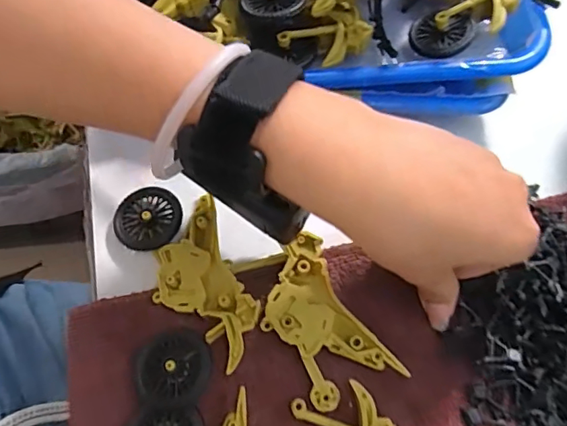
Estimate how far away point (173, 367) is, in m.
0.246
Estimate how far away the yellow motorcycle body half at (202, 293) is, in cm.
26.9
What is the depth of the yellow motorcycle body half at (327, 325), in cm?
26.6
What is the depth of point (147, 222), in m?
0.283
